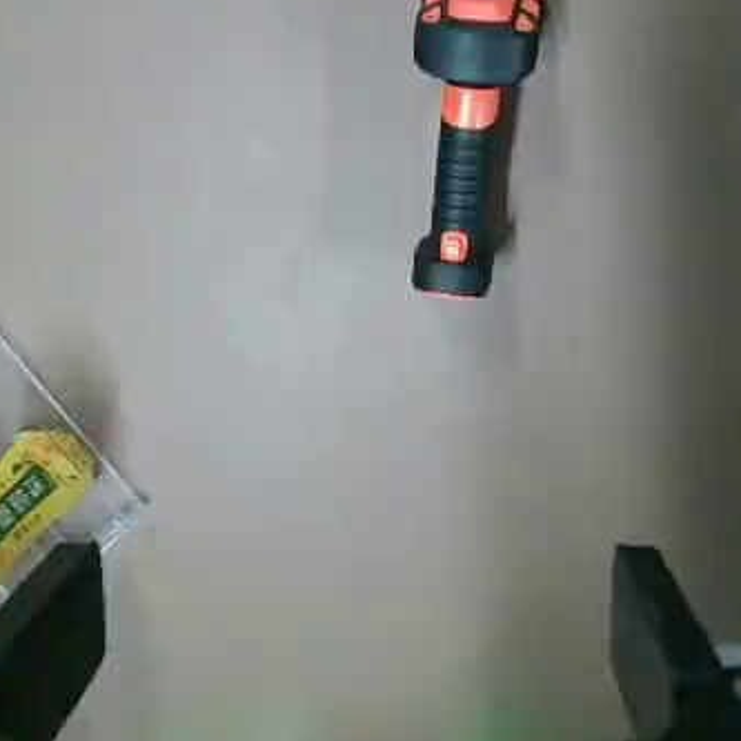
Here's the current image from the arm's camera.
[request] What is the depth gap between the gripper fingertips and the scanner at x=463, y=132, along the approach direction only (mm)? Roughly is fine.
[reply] Estimated 345 millimetres.
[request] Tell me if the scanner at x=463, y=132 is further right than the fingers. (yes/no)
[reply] Yes.
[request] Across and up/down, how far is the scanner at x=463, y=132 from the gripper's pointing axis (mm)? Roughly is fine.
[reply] The gripper should go 33 millimetres to the right and 89 millimetres up.
